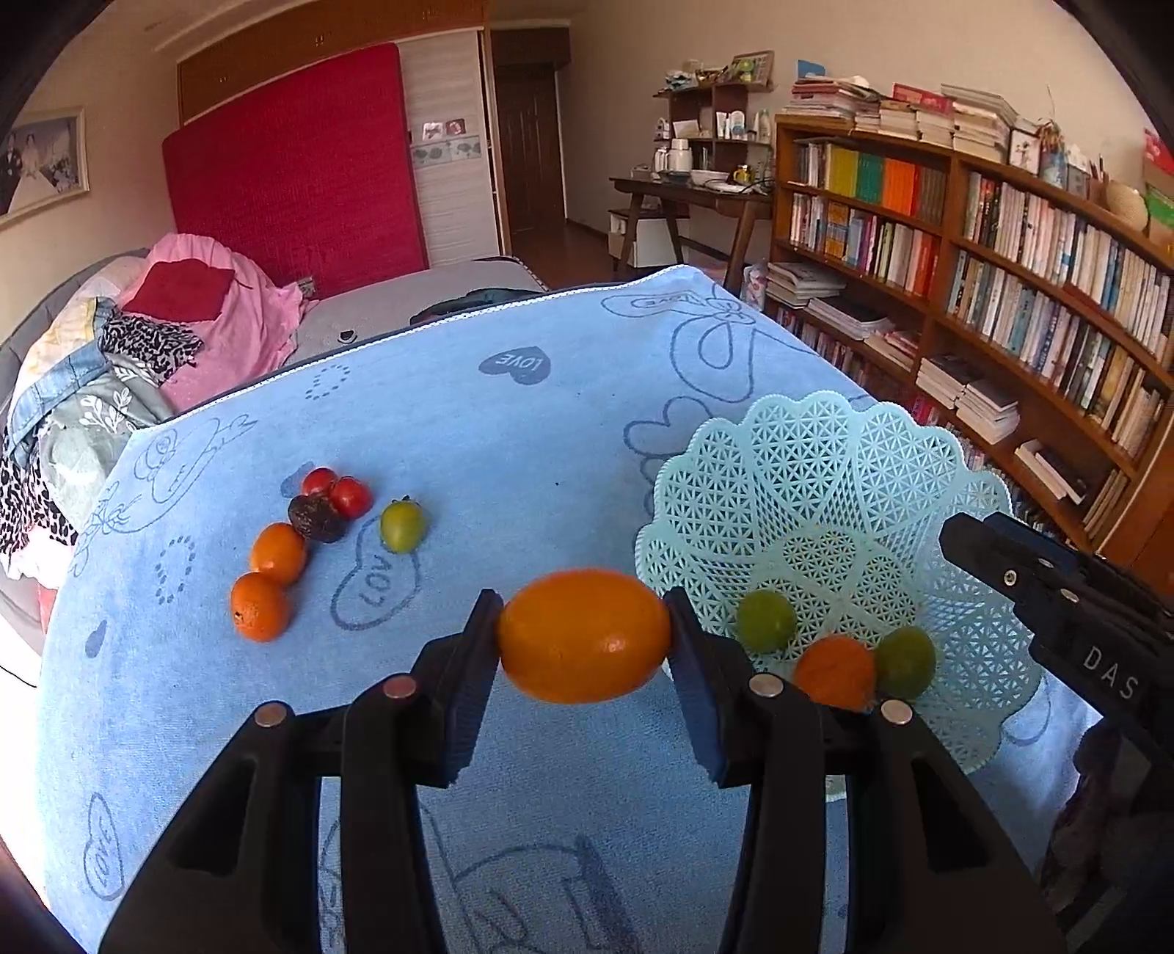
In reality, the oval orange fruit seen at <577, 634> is 4.1cm wide.
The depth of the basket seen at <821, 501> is 24.0cm.
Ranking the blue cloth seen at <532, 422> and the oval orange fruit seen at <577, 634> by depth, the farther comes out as the blue cloth.
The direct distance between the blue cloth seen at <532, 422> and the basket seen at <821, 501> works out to 20.9cm.
